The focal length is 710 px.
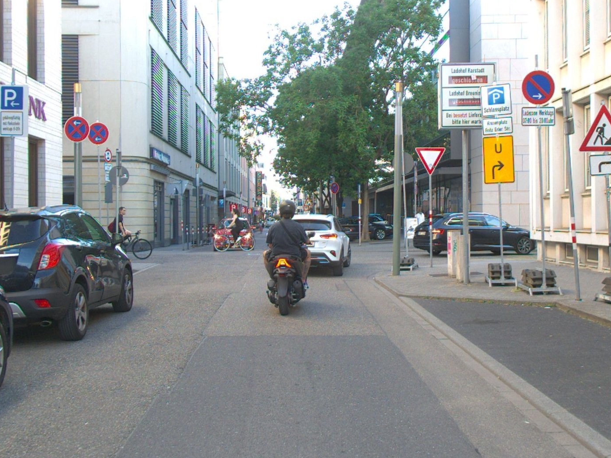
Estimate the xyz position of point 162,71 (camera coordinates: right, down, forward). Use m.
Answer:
(-7.81, -8.16, 38.85)

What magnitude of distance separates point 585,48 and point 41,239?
45.0ft

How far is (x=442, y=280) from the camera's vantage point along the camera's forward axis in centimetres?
1574

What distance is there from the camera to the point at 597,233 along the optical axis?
15785 mm

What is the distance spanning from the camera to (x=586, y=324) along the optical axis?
9.43 metres

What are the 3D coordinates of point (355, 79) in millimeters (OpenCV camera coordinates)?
(2355, -6677, 33192)

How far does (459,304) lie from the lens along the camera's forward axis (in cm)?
1197

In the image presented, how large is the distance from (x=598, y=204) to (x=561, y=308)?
5.69 meters

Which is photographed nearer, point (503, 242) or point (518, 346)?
point (518, 346)

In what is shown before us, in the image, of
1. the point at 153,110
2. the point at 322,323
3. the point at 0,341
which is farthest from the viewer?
the point at 153,110

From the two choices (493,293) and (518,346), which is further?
(493,293)

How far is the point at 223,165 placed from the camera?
250ft

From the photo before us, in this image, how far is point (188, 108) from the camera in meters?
49.5

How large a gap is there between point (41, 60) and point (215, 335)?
1407 cm

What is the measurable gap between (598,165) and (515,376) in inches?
211

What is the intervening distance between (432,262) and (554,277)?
275 inches

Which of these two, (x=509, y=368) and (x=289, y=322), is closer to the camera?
(x=509, y=368)

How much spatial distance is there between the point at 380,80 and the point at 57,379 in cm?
3116

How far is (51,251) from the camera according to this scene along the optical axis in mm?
8590

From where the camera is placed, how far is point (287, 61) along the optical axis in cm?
3689

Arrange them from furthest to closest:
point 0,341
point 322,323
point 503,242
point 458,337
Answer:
point 503,242 > point 322,323 > point 458,337 > point 0,341

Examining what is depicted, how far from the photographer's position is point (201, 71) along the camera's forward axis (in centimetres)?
5697

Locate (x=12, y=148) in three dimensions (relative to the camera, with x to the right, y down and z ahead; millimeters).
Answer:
(-7376, -1949, 18116)
